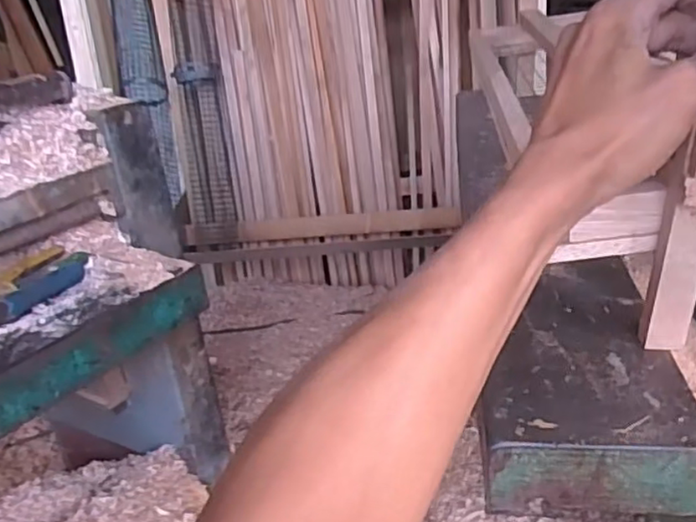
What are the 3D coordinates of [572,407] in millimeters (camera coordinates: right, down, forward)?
(121, 79, 331)

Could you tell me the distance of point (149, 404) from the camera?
41.84 inches

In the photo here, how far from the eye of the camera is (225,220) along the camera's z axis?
1.90m

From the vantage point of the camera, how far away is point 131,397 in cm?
106.2

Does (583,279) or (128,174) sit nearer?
(583,279)

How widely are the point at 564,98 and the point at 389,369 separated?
151 millimetres

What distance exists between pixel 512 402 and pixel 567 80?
6.43 inches

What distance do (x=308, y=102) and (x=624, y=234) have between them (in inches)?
62.27

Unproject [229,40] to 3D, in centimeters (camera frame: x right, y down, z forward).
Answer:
(-31.5, -59.4, 186.6)

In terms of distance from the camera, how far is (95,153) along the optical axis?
83.2cm

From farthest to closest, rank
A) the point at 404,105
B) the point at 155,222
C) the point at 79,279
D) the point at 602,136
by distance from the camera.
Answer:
the point at 404,105 → the point at 155,222 → the point at 79,279 → the point at 602,136

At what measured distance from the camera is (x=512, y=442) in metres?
0.31

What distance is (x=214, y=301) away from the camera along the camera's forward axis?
5.700 ft

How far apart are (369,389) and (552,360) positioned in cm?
18.3

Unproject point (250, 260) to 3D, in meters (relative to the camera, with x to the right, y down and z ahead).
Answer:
(-0.279, 0.005, 1.919)

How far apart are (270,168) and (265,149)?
2.12 inches

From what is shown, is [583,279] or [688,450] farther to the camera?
[583,279]

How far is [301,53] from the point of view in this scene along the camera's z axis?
184.9 centimetres

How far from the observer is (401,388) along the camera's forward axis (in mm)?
230

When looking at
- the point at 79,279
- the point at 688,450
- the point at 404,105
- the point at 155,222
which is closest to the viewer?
the point at 688,450

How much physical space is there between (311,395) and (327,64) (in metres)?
1.72

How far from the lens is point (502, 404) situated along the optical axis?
337mm

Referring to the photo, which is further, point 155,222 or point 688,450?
point 155,222
